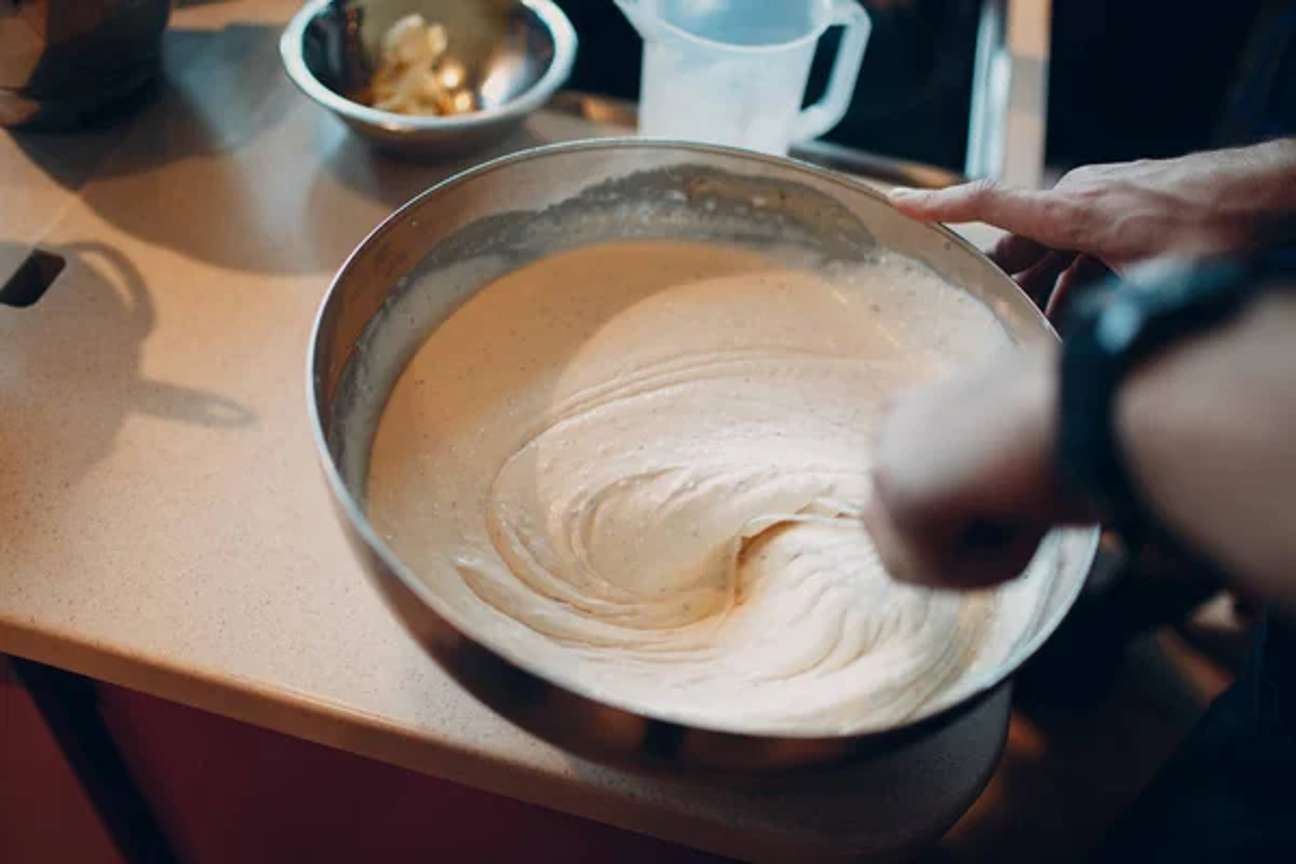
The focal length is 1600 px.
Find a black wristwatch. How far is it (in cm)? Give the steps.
Location: (1117, 353)
Opposite edges: (1072, 493), (1195, 264)
Size in pixels = sqrt((1195 - 1072)^2 + (493 - 264)^2) = 260 px
Physical size: about 7.0 cm
Distance = focal length * physical size / size in pixels = 1600 * 7.0 / 260 = 43.1 cm
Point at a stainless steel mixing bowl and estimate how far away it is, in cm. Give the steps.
Location: (575, 219)
Opposite edges: (426, 193), (990, 763)
Size in pixels = sqrt((990 - 426)^2 + (763 - 193)^2) = 802 px
Physical size: about 35.3 cm
Distance = focal length * physical size / size in pixels = 1600 * 35.3 / 802 = 70.4 cm
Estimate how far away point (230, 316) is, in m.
0.746
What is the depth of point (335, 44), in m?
0.837
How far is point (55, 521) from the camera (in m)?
0.656
